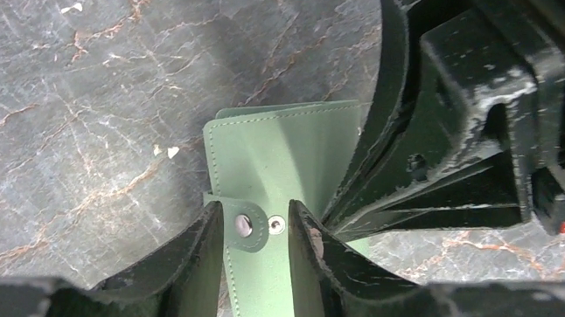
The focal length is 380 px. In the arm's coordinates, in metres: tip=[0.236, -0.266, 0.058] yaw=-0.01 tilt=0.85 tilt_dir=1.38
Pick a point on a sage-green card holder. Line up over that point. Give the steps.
Sage-green card holder: pixel (280, 148)
Going straight down, the gripper lands at: (248, 204)
Error right in the image ~ 0.016 m
Error up in the image ~ 0.024 m
Image right, in the arm's axes = (cos(yaw), sin(yaw)) = (cos(-0.01), sin(-0.01)) = (1.000, -0.010)
Image up, in the arm's axes = (-sin(yaw), cos(yaw)) = (0.010, 1.000)
Move = error right * image right + error up * image up = 0.016 * (1.000, -0.010) + 0.024 * (0.010, 1.000) = (0.016, 0.024) m
Target = tip + move = (0.236, -0.266) + (0.016, 0.024) = (0.252, -0.242) m
Distance to move = sqrt(0.016**2 + 0.024**2) = 0.029 m
Lined up before moving (within 0.02 m)? 0.029 >= 0.02, so no
